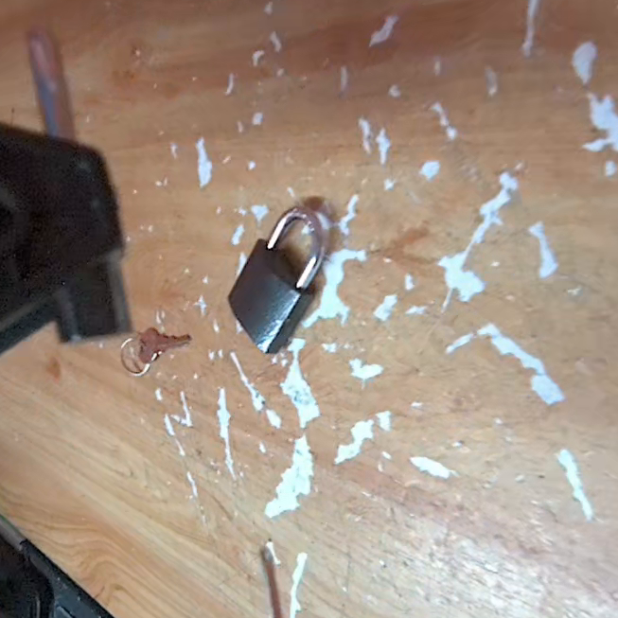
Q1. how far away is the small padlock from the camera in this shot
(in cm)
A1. 24.1 cm

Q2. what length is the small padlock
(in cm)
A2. 5.1 cm

